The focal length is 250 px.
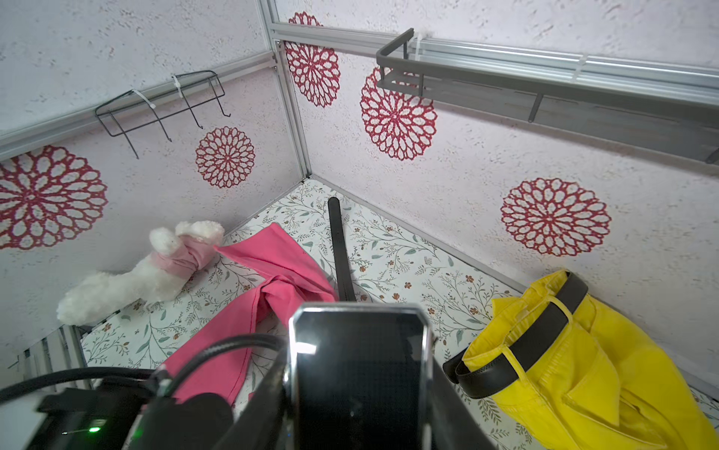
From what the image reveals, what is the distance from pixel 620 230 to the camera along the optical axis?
0.431 metres

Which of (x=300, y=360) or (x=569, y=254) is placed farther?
(x=569, y=254)

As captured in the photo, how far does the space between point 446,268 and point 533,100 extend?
0.397 meters

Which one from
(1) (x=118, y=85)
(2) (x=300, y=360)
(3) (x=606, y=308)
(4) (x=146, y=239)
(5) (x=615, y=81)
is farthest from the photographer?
(4) (x=146, y=239)

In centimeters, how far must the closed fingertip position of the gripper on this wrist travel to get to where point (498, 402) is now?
42.8

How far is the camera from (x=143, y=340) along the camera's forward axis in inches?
21.92

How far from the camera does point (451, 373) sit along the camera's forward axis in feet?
1.499

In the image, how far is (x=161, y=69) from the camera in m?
0.543

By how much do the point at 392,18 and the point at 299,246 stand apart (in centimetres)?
53.1

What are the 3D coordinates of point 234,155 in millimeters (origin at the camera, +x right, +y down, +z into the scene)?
(-362, -180, 749)

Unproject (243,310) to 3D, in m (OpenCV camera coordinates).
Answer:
(-0.245, 0.182, 0.544)

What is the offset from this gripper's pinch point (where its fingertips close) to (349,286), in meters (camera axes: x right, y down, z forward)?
(-0.016, 0.092, 0.489)

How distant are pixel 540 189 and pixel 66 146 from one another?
2.971 ft

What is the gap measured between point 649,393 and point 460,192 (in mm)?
422

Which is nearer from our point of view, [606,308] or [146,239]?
[606,308]

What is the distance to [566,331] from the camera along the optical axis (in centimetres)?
40.8

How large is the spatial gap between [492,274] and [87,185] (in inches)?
35.91

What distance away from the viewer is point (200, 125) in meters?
0.642

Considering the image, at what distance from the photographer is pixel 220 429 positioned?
0.204 m

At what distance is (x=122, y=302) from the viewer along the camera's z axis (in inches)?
20.72

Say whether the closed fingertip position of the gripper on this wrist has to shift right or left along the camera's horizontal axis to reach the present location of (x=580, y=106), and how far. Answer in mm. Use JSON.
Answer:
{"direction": "right", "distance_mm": 262}

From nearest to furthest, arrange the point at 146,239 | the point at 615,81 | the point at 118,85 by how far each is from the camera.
the point at 615,81, the point at 118,85, the point at 146,239

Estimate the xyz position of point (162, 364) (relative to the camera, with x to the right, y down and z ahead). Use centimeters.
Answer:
(-38.5, 26.7, 49.7)

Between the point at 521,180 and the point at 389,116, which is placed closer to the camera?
the point at 521,180

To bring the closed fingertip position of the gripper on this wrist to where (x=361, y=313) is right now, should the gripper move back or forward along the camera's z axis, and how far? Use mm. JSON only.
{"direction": "back", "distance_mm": 22}

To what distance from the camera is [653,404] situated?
371 mm

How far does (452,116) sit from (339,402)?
0.547 metres
